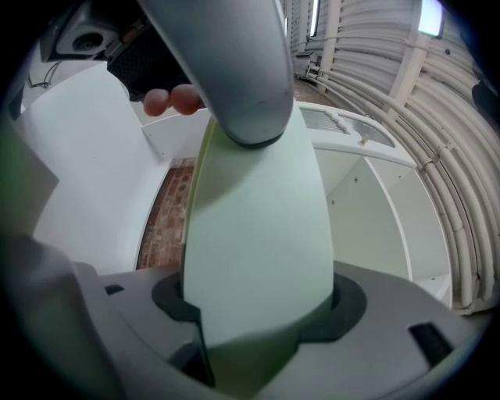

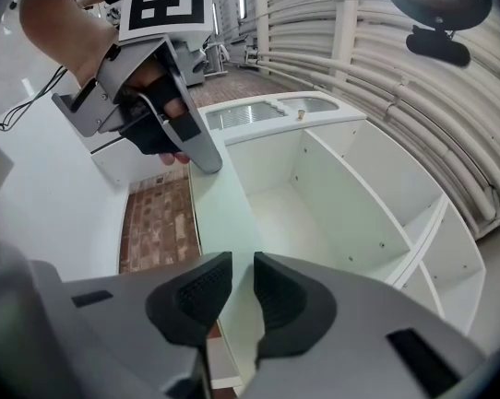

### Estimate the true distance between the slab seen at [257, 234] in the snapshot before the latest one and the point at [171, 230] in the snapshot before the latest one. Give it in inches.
22.0 inches

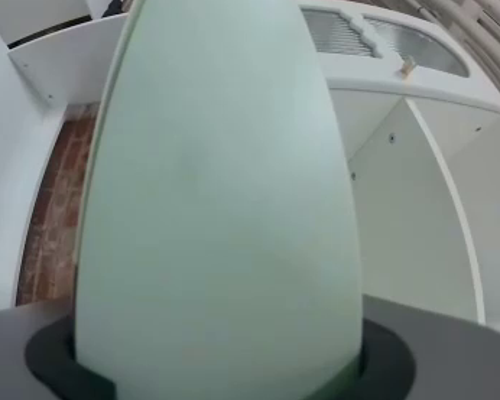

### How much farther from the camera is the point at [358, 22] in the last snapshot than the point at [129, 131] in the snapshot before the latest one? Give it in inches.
7.8 inches

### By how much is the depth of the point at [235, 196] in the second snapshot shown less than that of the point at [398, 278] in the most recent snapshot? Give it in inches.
6.4 inches

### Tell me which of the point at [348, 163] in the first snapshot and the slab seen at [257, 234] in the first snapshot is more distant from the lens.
the point at [348, 163] in the first snapshot

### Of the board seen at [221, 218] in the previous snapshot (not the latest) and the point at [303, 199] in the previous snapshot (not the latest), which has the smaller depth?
the board seen at [221, 218] in the previous snapshot (not the latest)

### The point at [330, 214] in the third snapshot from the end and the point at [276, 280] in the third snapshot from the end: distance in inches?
16.2 inches

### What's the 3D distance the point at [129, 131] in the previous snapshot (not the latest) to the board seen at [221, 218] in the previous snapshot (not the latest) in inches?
5.6 inches

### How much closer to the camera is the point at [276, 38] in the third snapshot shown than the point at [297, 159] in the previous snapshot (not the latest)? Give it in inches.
15.0 inches

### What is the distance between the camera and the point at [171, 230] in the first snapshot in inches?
18.2 inches

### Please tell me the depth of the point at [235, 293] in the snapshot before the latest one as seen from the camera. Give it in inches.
4.2 inches

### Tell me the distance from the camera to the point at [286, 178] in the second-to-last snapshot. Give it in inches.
20.9 inches

